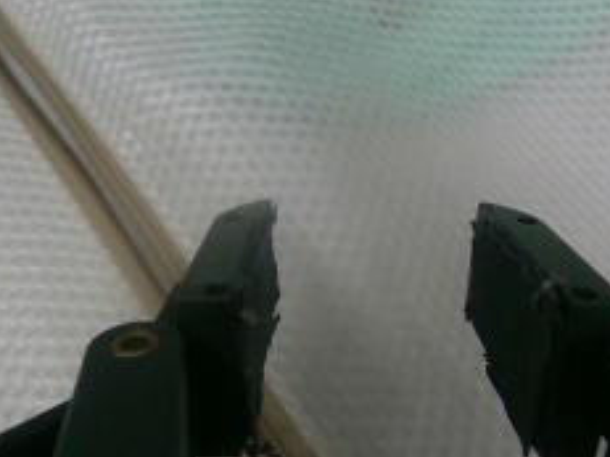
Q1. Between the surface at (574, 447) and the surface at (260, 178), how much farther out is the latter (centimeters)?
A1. 6.9 centimetres farther.

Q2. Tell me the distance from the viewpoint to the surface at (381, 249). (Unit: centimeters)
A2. That's 14.3 centimetres.

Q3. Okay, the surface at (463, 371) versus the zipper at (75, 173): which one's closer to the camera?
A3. The surface at (463, 371), I think.

